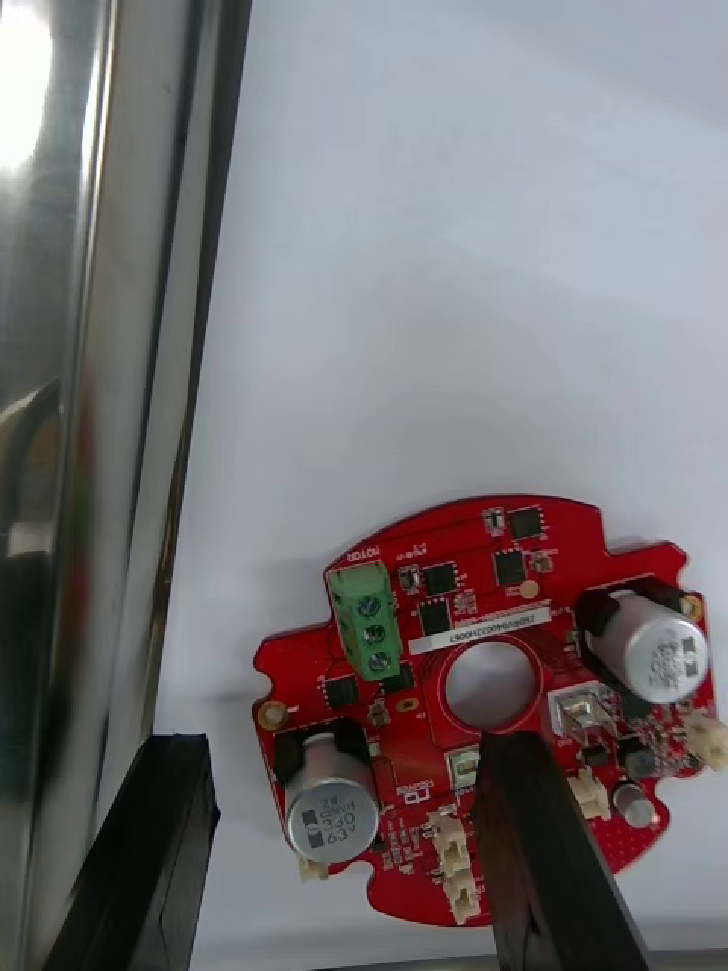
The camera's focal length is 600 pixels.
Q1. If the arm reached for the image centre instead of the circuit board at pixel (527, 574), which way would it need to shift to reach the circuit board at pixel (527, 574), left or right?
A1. right

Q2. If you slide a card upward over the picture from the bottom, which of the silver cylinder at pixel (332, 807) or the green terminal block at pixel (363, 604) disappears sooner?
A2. the silver cylinder

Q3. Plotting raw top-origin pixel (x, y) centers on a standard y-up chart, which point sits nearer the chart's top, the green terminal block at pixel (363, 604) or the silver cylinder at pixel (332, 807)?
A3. the silver cylinder

